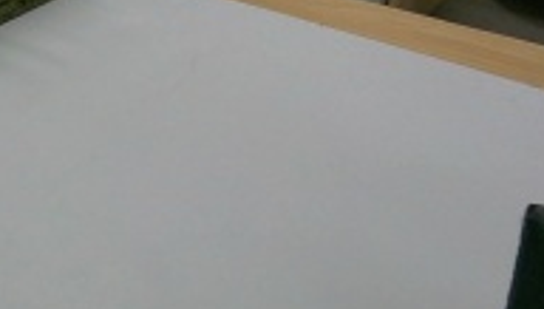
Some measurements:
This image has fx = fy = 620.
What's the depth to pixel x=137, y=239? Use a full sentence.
Pixel x=137, y=239 is at a depth of 30.4cm.
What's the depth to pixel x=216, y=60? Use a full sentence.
Pixel x=216, y=60 is at a depth of 44.3cm.
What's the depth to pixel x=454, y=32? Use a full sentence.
Pixel x=454, y=32 is at a depth of 52.2cm.
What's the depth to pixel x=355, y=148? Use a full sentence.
Pixel x=355, y=148 is at a depth of 36.9cm.
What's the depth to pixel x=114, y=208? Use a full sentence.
Pixel x=114, y=208 is at a depth of 32.1cm.
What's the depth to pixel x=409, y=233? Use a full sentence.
Pixel x=409, y=233 is at a depth of 31.7cm.
